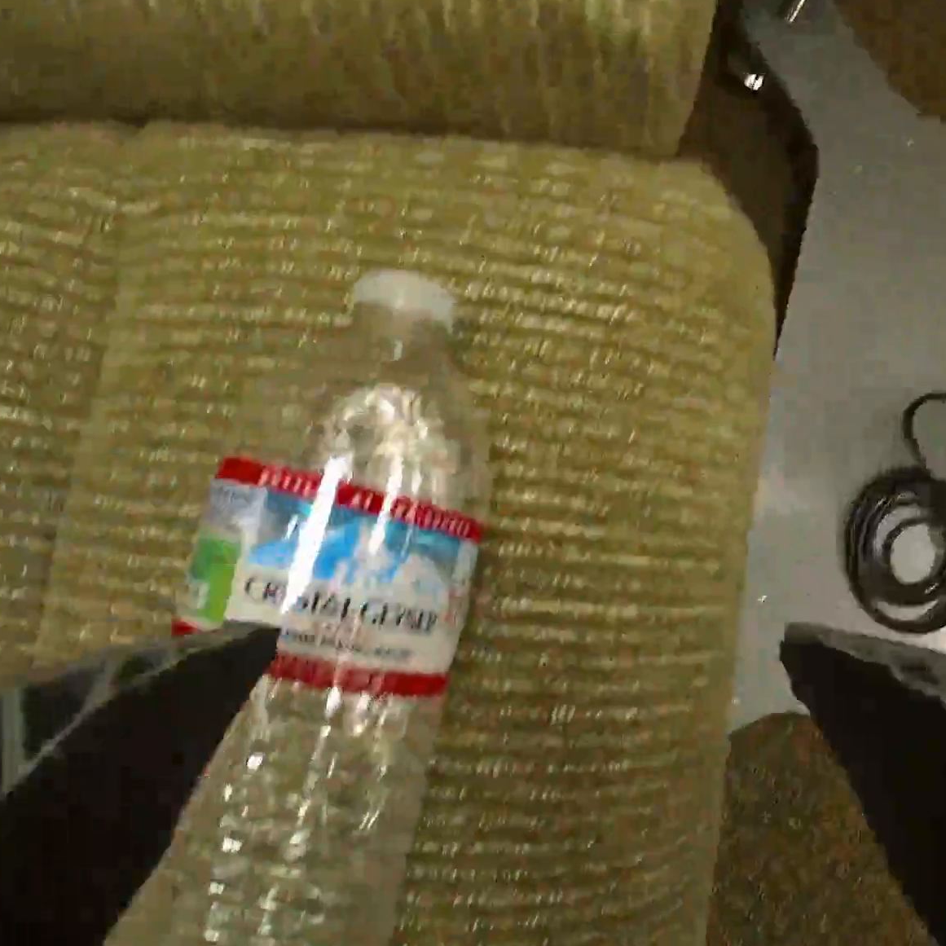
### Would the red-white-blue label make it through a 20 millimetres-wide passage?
nope

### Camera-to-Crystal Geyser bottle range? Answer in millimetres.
165 millimetres

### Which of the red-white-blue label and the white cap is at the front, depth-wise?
the red-white-blue label

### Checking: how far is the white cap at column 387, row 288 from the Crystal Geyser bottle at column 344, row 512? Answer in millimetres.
60 millimetres

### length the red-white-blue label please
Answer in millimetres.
61 millimetres

